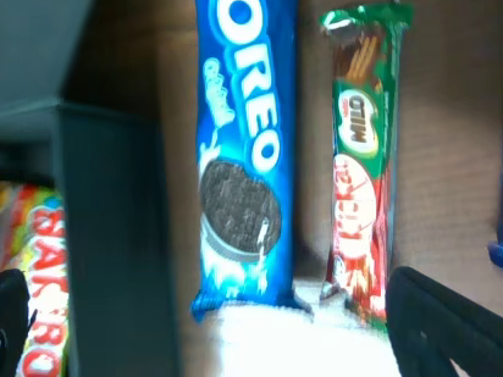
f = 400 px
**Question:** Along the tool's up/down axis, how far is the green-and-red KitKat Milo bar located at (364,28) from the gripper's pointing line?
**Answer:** 2.0 in up

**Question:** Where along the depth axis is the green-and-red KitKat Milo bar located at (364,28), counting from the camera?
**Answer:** 6.6 in

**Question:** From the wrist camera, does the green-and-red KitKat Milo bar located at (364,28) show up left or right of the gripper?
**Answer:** right

